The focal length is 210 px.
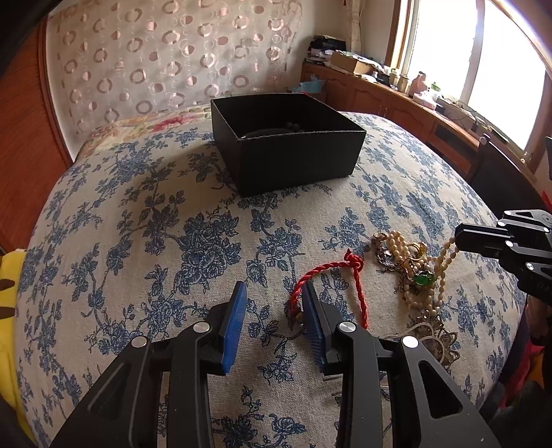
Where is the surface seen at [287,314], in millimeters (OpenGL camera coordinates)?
(7, -49, -124)

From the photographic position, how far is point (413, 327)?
0.373 ft

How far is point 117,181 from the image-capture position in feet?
0.635

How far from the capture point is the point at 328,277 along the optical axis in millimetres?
142

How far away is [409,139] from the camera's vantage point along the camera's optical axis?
339 mm

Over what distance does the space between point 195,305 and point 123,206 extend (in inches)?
5.18

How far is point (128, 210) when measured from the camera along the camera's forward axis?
0.545 feet

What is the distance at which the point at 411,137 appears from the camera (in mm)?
352

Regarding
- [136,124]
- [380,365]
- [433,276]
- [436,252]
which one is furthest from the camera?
[136,124]

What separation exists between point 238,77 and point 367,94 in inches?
47.05

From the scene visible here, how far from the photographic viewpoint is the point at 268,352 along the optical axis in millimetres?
108

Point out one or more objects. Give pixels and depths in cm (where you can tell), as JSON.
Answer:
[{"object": "wooden cabinet", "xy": [397, 100], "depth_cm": 104.1}, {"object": "red cord bracelet", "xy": [331, 276]}, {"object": "black open box", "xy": [290, 145], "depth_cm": 15.8}]

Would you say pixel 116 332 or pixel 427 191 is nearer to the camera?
pixel 116 332

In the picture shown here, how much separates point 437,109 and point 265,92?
1.596m

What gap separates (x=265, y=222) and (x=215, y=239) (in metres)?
0.041

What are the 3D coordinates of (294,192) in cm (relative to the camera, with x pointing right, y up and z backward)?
(1.8, 3.9, -19.4)

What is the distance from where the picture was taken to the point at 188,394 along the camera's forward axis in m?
0.044
